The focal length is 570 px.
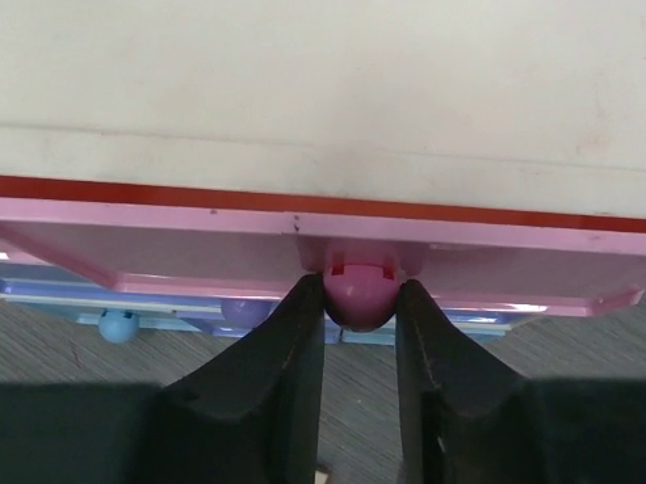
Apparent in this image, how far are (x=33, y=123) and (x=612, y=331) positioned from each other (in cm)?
32.9

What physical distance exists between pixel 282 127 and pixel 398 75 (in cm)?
2.6

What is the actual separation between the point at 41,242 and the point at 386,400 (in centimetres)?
23.7

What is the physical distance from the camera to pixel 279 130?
0.108m

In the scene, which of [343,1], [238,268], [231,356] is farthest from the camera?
[238,268]

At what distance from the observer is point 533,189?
10.3 cm

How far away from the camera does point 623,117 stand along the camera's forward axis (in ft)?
0.357

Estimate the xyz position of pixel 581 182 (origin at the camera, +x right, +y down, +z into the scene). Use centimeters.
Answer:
(4.9, -1.1, 10.3)

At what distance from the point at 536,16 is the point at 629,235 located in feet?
0.164

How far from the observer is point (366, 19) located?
11.5cm

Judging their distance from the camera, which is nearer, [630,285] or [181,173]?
[181,173]

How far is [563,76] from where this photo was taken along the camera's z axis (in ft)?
0.366

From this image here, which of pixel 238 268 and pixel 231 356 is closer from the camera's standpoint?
pixel 231 356

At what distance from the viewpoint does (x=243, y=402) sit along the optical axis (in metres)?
0.073

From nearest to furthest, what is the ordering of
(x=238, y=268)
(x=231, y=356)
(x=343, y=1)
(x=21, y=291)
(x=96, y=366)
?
1. (x=231, y=356)
2. (x=343, y=1)
3. (x=238, y=268)
4. (x=21, y=291)
5. (x=96, y=366)

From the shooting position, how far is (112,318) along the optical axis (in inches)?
11.26

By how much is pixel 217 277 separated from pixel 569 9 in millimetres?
113

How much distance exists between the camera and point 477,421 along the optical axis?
0.047 m

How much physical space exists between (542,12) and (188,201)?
3.28 inches

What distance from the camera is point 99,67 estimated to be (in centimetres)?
11.1

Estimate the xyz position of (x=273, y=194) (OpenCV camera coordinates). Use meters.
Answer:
(-0.009, -0.009, 0.103)

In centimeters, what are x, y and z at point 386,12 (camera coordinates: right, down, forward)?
(1.3, -4.8, 11.5)

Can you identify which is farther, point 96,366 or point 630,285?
point 96,366
